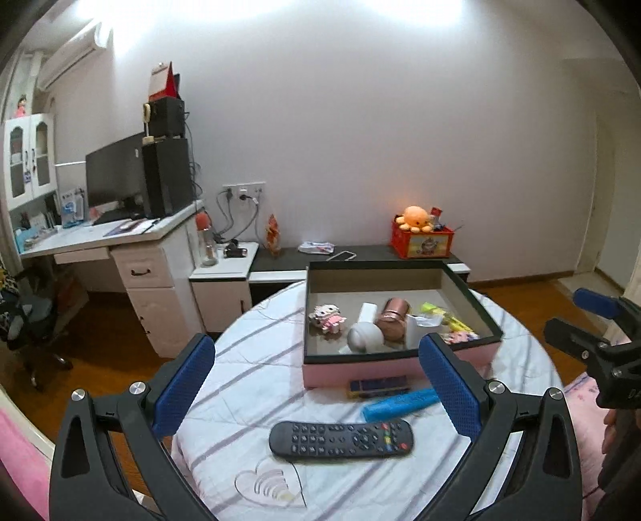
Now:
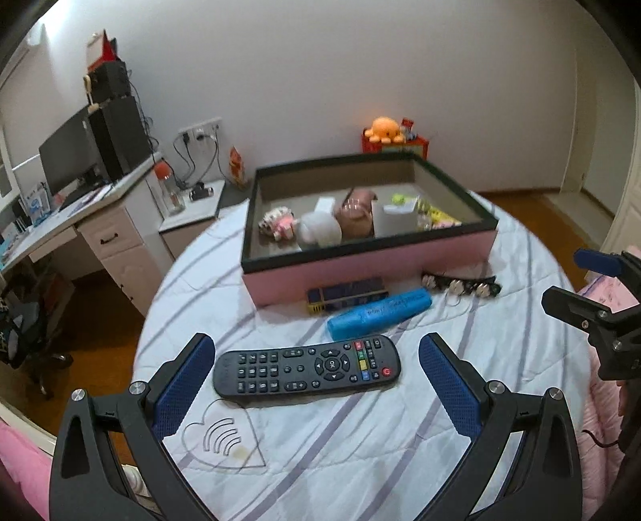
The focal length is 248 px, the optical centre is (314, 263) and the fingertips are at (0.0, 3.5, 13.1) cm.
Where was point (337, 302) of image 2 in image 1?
[372, 392]
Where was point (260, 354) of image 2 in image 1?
[310, 426]
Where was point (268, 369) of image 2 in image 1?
[316, 438]
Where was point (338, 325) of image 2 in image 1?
[372, 410]
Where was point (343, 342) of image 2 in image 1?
[375, 423]
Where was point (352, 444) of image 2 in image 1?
[374, 494]
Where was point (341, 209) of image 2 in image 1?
[380, 316]
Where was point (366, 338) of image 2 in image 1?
[391, 422]
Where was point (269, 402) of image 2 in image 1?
[313, 461]
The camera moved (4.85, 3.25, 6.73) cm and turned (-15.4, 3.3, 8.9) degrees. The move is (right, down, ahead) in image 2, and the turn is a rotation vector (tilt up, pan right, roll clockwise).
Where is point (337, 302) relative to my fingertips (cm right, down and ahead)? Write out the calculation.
Same point in image 1: (372, 392)
Lens distortion: too large to triangulate
Estimated depth ≈ 22.8 cm
Right of the camera = (x − centre x) × depth ÷ focal length = (337 − 314) × 22.8 ÷ 248 = 2.1 cm
Down from the camera = (y − centre y) × depth ÷ focal length = (302 − 263) × 22.8 ÷ 248 = 3.6 cm
Offset = (right, down, depth) − fingertips = (2.1, 3.6, 22.8) − (0.0, 3.5, 13.1) = (2.1, 0.1, 9.7) cm
Between the fingers? no
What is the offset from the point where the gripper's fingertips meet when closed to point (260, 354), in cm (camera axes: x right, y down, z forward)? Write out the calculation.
Same point in image 1: (310, 426)
Lens distortion: too large to triangulate
Estimated depth ≈ 18.8 cm
Right of the camera ≈ -4.4 cm
Down from the camera ≈ 7.4 cm
Offset = (right, down, depth) − fingertips = (-4.4, 7.4, 18.8) − (0.0, 3.5, 13.1) = (-4.4, 3.9, 5.7) cm
Between the fingers? no
